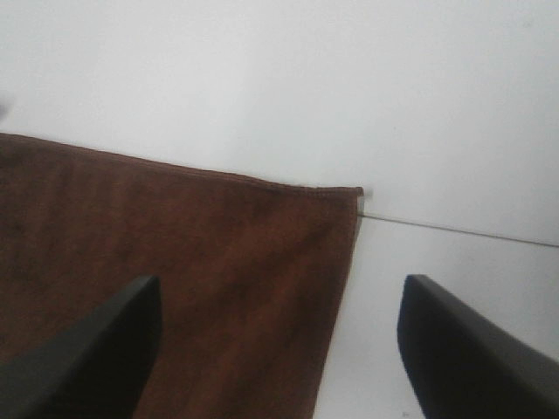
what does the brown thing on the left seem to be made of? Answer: some kind of fabric
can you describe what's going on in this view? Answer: a dark reddish-brown piece of cloth lies flat on a pale surface, with one corner near the middle of the view. two dark, blurry gripper fingers poke in from the bottom edge. there's also a thin line running across the pale background to the right of the cloth.
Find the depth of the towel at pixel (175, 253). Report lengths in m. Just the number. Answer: 0.239
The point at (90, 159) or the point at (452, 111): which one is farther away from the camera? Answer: point at (90, 159)
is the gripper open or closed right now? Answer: open
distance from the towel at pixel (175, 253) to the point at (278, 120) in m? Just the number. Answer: 0.093
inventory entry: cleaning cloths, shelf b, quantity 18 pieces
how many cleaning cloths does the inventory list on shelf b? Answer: the inventory lists 18 pieces on shelf b.
